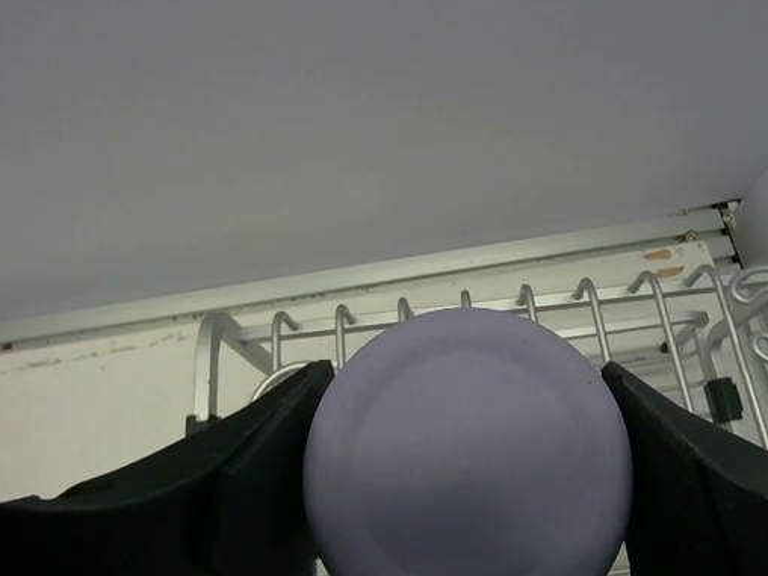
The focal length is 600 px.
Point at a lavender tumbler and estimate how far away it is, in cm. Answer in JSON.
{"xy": [467, 495], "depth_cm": 10.5}
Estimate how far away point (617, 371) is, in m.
0.133
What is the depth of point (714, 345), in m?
0.424
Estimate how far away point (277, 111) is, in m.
0.356
